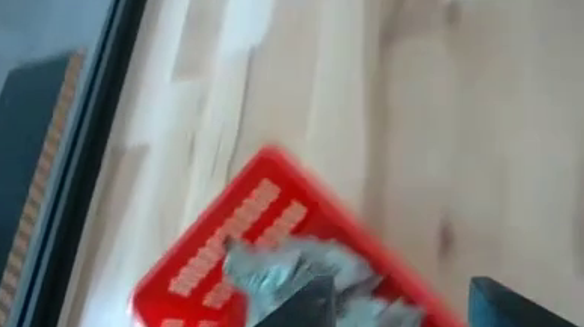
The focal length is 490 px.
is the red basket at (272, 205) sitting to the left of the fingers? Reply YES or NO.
YES
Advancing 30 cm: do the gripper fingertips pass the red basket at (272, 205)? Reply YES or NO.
YES
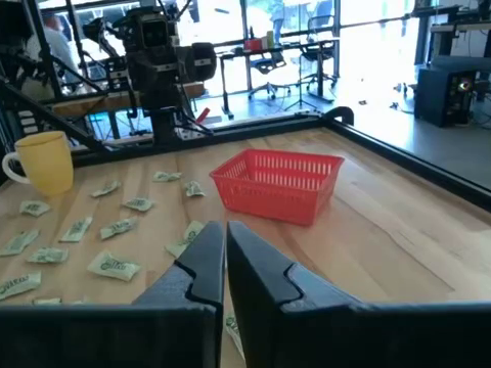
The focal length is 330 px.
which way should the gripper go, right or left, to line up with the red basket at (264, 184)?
right
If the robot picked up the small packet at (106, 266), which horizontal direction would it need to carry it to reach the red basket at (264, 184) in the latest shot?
right
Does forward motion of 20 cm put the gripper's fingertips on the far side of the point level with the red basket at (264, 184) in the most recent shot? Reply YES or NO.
NO
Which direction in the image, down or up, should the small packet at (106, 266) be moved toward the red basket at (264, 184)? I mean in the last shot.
up
